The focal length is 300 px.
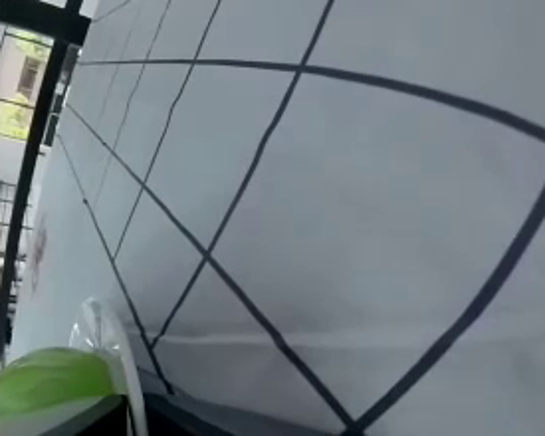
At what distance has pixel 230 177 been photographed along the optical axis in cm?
10.7

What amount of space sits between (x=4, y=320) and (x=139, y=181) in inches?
29.59

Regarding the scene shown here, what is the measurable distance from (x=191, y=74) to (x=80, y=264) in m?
0.170

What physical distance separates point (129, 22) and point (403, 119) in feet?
0.880

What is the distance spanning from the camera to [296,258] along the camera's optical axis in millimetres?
84

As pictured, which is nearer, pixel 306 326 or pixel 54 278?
pixel 306 326

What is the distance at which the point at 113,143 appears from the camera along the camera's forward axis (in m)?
0.196

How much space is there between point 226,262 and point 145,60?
166 mm

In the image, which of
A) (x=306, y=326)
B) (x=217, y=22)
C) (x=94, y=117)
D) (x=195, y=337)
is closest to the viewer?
(x=306, y=326)

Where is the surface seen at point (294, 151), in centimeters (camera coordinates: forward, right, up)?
(9.1, 0.7, 1.9)

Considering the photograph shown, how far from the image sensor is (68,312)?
0.671 ft

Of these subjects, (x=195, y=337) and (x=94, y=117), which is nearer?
(x=195, y=337)

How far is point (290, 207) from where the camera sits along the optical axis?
8.9cm

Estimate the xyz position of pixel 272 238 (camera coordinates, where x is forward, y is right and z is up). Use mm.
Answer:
(90, 0, -6)

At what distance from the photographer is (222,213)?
107 millimetres

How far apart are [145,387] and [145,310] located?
36 mm

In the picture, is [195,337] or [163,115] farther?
[163,115]

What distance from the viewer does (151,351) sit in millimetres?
115

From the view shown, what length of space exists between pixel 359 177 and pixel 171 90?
4.69 inches

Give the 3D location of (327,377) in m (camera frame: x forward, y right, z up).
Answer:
(0.070, 0.015, -0.037)

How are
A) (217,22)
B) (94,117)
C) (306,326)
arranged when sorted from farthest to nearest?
(94,117) > (217,22) > (306,326)

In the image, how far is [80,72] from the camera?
346 mm

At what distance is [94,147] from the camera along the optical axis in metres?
0.230
